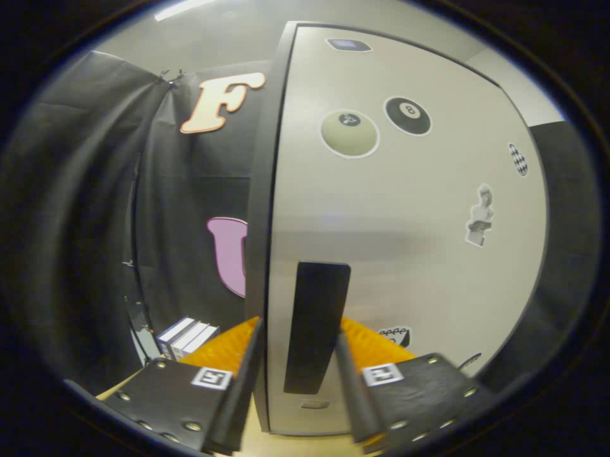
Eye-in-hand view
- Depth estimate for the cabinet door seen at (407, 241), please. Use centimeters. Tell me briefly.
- The depth is 14.3 cm.
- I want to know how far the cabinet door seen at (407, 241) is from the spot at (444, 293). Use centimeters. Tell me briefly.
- Somewhere around 7.0 cm.
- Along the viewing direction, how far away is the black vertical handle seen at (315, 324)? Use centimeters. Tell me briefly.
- It's 11.2 cm away.
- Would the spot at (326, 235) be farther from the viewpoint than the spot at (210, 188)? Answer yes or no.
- No
